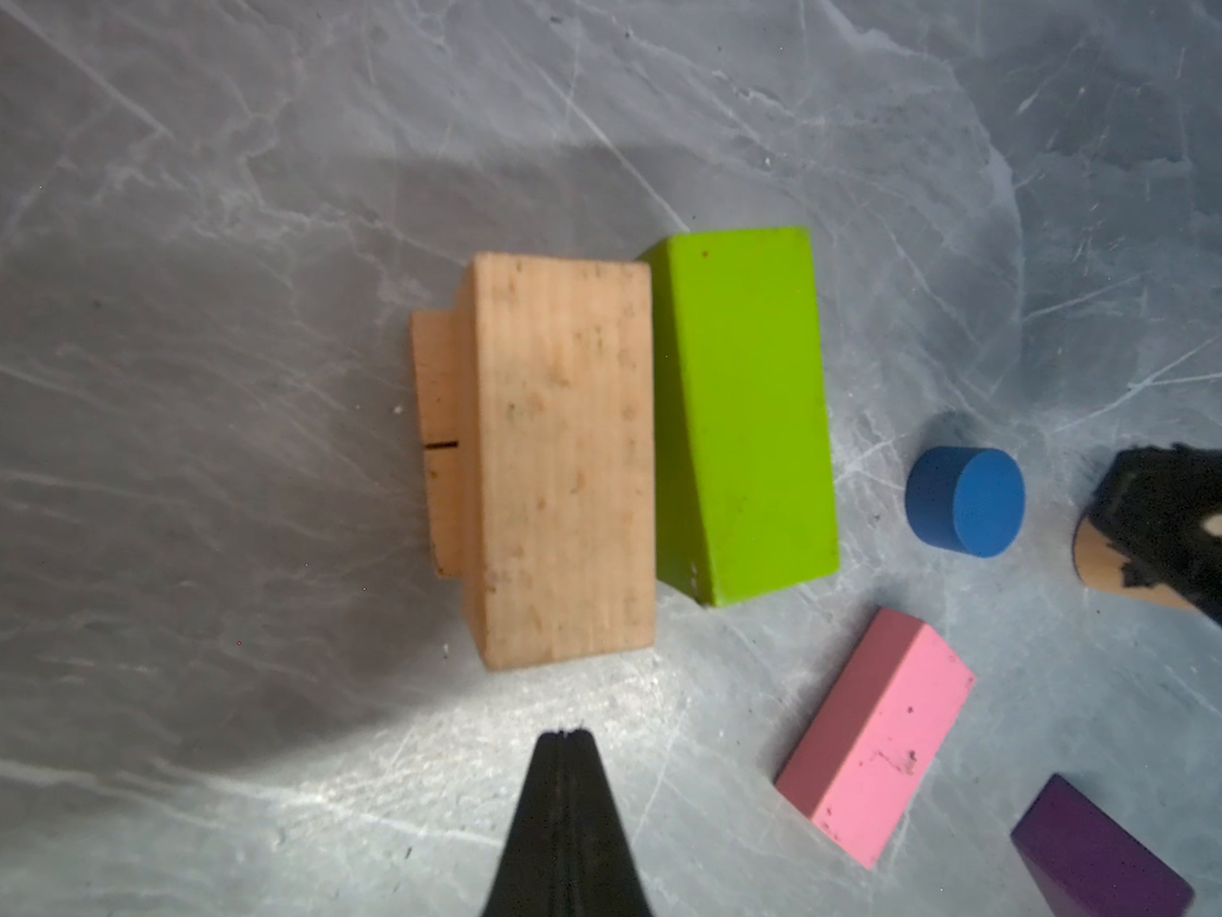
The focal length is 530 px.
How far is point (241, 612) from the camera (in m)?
0.11
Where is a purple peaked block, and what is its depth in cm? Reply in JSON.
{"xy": [1116, 894], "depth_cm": 17.4}
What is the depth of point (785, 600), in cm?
15.3
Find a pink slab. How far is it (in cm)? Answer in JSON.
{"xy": [873, 738], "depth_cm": 14.5}
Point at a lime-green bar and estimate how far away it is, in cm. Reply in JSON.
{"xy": [746, 520], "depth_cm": 9.5}
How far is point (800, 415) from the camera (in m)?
0.10
